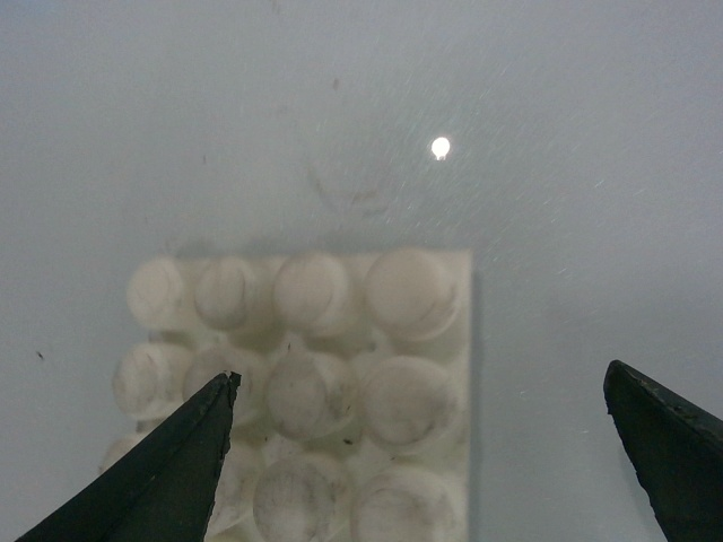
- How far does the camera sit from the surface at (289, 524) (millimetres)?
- 125 mm.
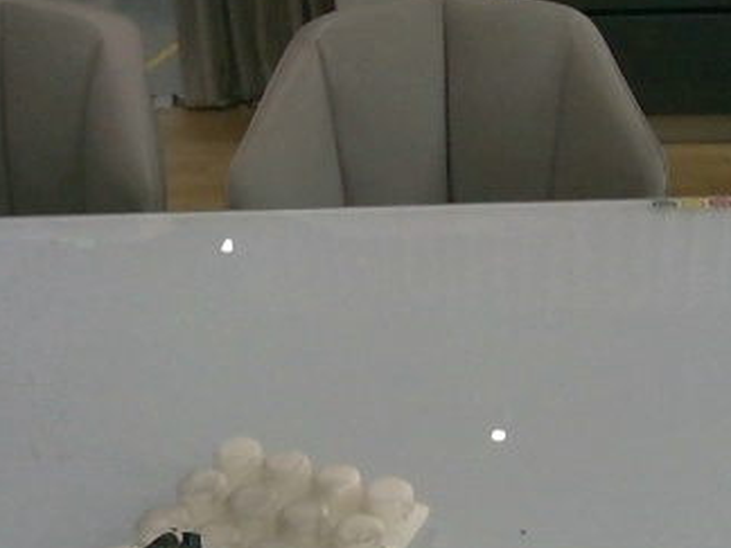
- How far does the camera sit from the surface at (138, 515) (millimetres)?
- 496 mm.
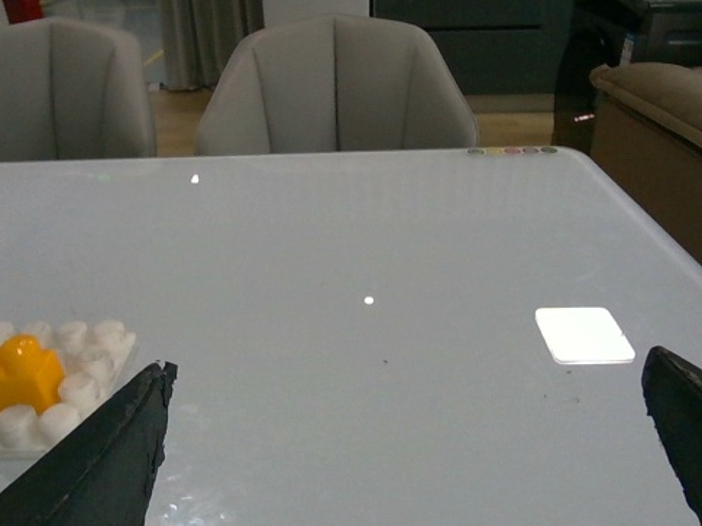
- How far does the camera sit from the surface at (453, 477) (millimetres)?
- 390 mm.
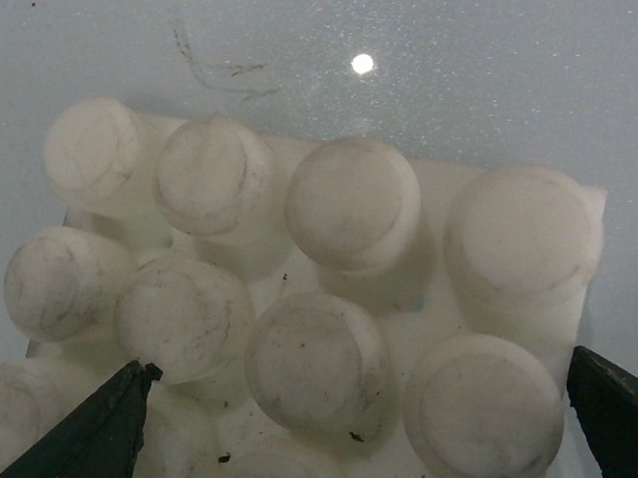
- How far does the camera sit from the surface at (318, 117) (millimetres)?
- 132 mm.
